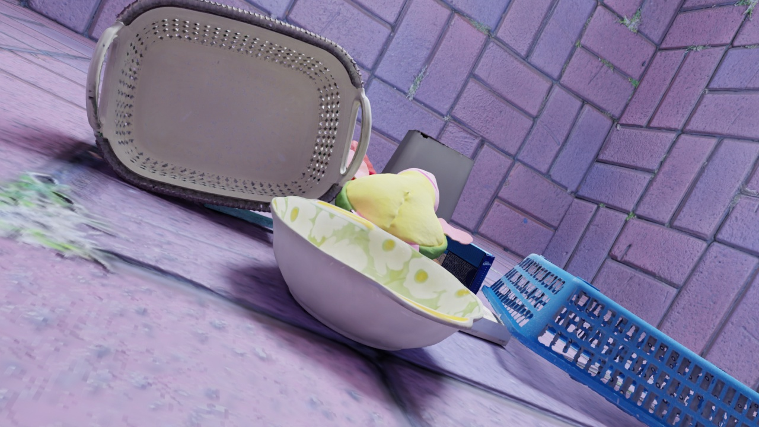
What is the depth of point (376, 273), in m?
0.410
